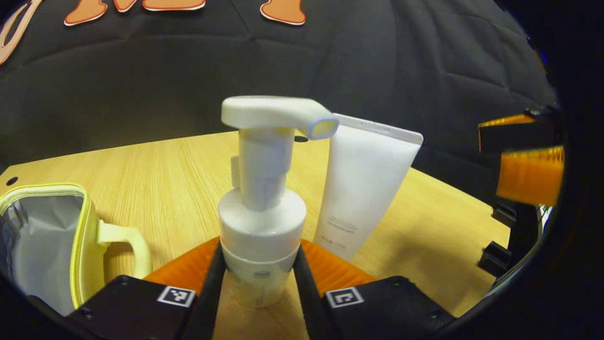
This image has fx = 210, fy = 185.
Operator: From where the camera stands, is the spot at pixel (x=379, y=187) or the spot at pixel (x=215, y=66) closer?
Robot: the spot at pixel (x=379, y=187)
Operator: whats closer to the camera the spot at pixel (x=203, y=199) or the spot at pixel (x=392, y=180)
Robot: the spot at pixel (x=392, y=180)
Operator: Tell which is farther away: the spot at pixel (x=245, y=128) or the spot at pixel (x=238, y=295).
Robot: the spot at pixel (x=238, y=295)
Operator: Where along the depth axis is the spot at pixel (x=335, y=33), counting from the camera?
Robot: 57.2cm
